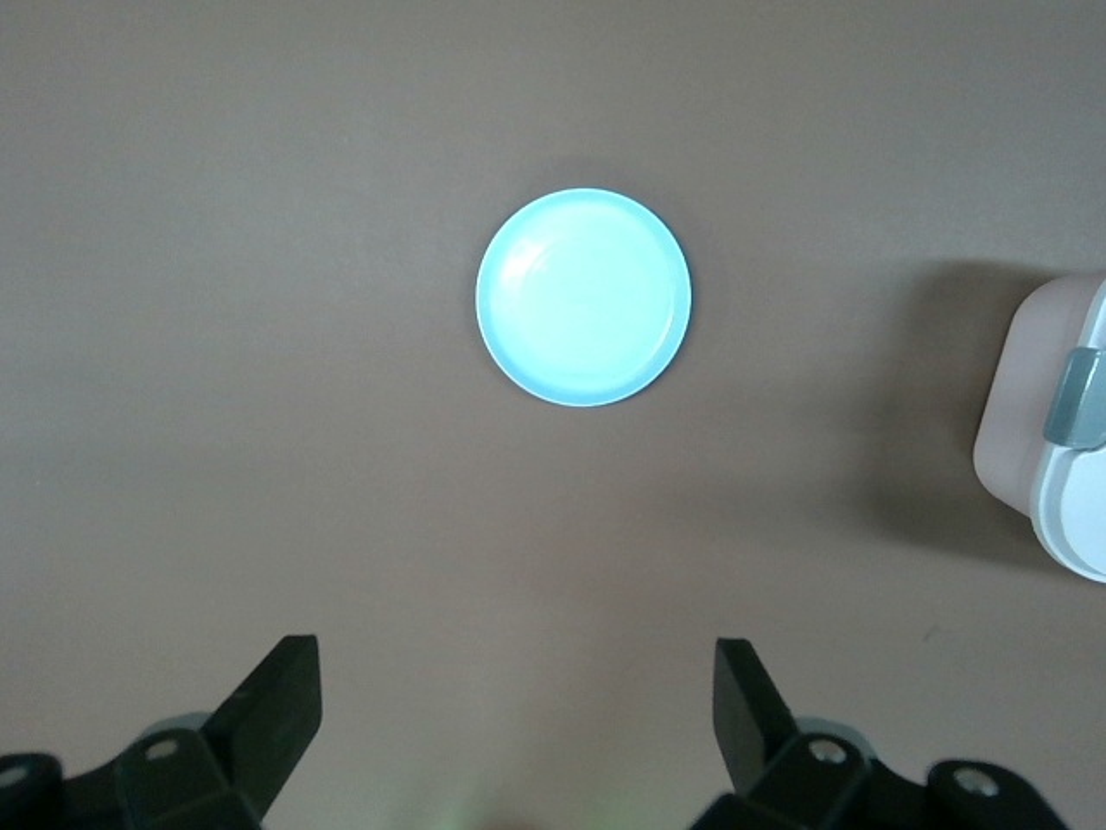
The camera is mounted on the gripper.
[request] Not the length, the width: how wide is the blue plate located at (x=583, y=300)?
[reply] Around 19 cm, I'd say.
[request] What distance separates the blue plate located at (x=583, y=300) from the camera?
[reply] Estimated at 59 cm.
